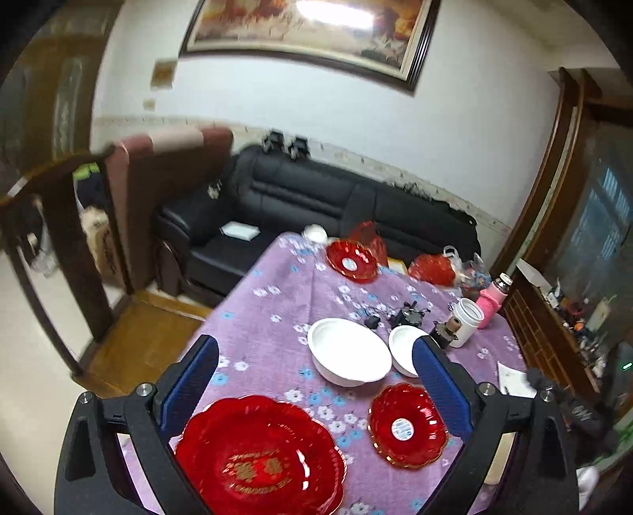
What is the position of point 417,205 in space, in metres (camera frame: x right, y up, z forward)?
(0.688, 0.404, 1.471)

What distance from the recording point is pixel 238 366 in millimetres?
349

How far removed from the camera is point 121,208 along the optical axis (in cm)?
88.3

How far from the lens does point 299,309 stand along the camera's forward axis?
0.507 metres

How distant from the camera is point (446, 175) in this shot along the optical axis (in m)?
1.489

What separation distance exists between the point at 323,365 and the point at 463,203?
176.9 centimetres

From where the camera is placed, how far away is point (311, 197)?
4.855 ft

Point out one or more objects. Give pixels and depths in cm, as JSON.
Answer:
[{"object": "black sofa", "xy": [317, 198], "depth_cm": 147.7}, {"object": "big red plate", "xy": [259, 460], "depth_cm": 23.8}]

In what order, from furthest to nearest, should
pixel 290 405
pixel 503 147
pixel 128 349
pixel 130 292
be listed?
pixel 503 147, pixel 130 292, pixel 128 349, pixel 290 405

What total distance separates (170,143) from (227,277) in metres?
0.773

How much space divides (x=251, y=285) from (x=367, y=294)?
288 millimetres

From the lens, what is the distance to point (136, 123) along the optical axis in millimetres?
1594

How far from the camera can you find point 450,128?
1.309 m

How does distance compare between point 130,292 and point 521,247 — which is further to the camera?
point 521,247

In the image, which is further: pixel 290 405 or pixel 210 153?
pixel 210 153

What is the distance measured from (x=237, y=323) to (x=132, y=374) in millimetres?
411

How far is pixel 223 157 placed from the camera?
1.539 meters

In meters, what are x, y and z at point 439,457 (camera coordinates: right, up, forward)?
(0.207, -0.314, 0.267)
